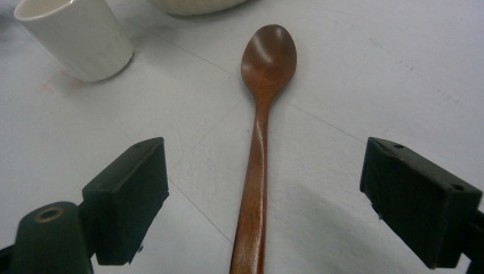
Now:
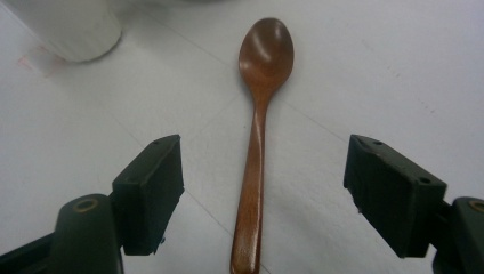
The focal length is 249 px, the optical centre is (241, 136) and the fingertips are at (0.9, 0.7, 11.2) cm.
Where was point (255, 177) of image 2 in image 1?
[257, 179]
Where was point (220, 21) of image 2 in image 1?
[225, 34]
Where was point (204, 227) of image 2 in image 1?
[204, 235]
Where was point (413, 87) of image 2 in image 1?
[431, 78]
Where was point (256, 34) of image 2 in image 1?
[258, 40]
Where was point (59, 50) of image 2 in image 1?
[77, 72]
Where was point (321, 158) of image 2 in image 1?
[331, 157]
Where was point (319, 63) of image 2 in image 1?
[324, 64]
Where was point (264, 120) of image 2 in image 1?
[266, 121]
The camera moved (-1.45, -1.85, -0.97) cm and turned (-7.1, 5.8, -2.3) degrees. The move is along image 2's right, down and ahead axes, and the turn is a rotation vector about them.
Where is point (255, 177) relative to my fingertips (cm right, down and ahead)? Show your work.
In image 1: (257, 179)
Lens distortion: small
Without the rotation = (257, 179) rotated by (7.1, -5.8, 2.3) degrees = (231, 148)
Shift in y = 148 - 177 = -29 px
Pixels from centre = 148 - 136 = 12 px
Depth = (focal length × move down - pixels from centre × move ahead) / shift = (249 × (-1.85) - 12 × (-0.97)) / (-29) = (-460.65 - (-11.64)) / (-29) = -449.01 / (-29) = 15.5 cm
Right of the camera = (x - centre x) × depth / focal length = (255 - 241) × 15.5 / 249 = 0.9 cm
Down from the camera = (y - centre y) × depth / focal length = (177 - 136) × 15.5 / 249 = 2.6 cm
From the fingertips = (right, down, depth) - fingertips = (0.9, 2.6, 15.5) - (0.9, 0.7, 11.2) = (0.0, 1.9, 4.3) cm
Between the fingers? no
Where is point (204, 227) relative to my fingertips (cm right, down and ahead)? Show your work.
In image 1: (204, 235)
Lens distortion: small
Without the rotation = (204, 235) rotated by (7.1, -5.8, 2.3) degrees = (176, 200)
Shift in x = 176 - 204 = -28 px
Pixels from centre = 176 - 241 = -65 px
Depth = (focal length × move right - pixels from centre × move ahead) / shift = (249 × (-1.45) - (-65) × (-0.97)) / (-28) = (-361.05 - 63.05) / (-28) = -424.1 / (-28) = 15.1 cm
Right of the camera = (x - centre x) × depth / focal length = (204 - 241) × 15.1 / 249 = -2.2 cm
Down from the camera = (y - centre y) × depth / focal length = (227 - 136) × 15.1 / 249 = 5.5 cm
From the fingertips = (right, down, depth) - fingertips = (-2.2, 5.5, 15.1) - (0.9, 0.7, 11.2) = (-3.1, 4.8, 3.9) cm
Between the fingers? no
